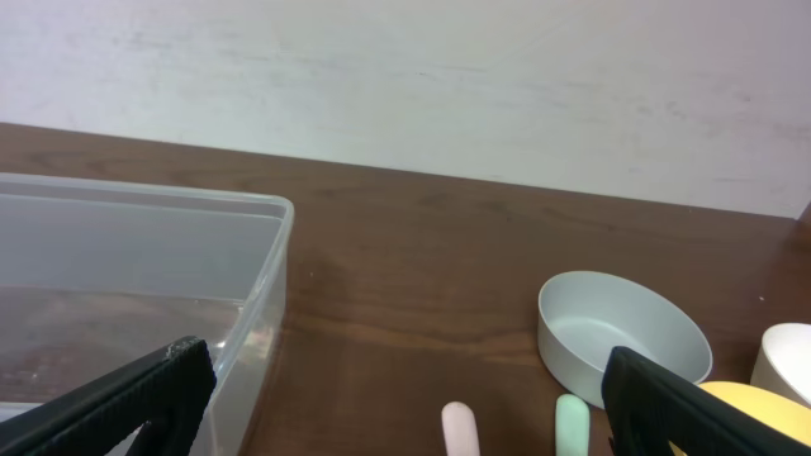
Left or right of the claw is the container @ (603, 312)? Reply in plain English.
Measured against the claw, the container @ (603, 312) lies right.
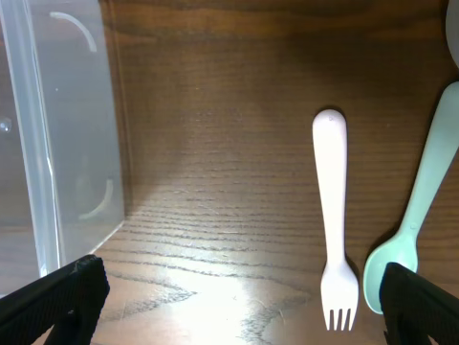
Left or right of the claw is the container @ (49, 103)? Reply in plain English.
Measured against the claw, the container @ (49, 103) lies left.
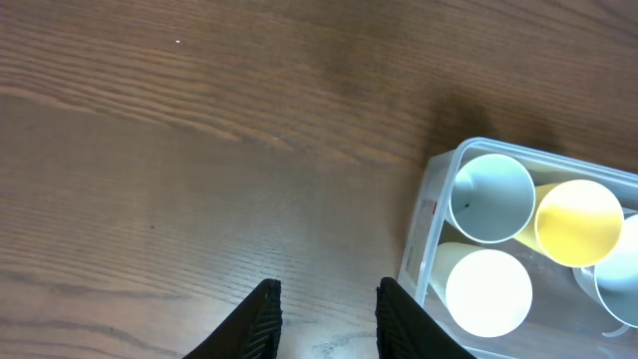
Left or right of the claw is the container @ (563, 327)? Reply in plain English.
Measured against the claw, the container @ (563, 327) lies right.
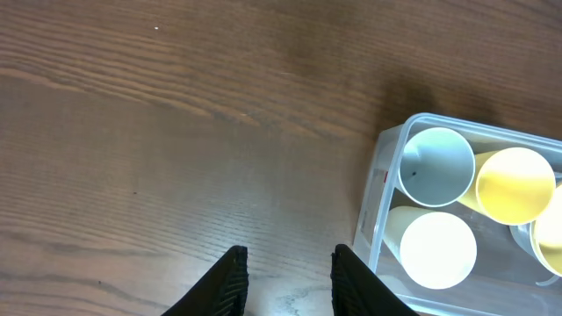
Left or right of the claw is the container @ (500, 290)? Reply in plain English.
Measured against the claw, the container @ (500, 290) lies right.
